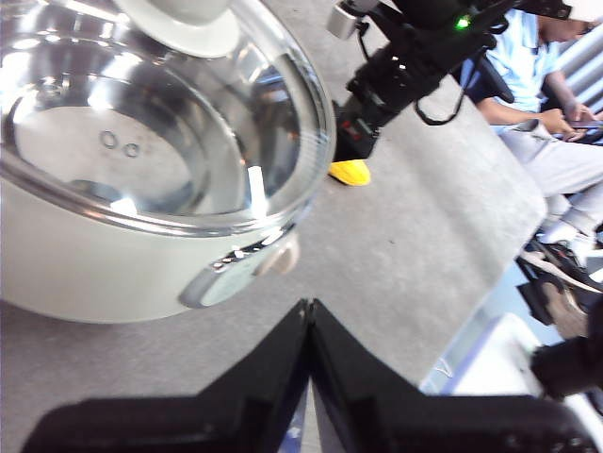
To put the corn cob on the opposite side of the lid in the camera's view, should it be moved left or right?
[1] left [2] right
1
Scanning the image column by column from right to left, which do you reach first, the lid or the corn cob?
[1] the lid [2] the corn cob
2
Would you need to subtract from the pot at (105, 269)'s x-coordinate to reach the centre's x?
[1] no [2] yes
1
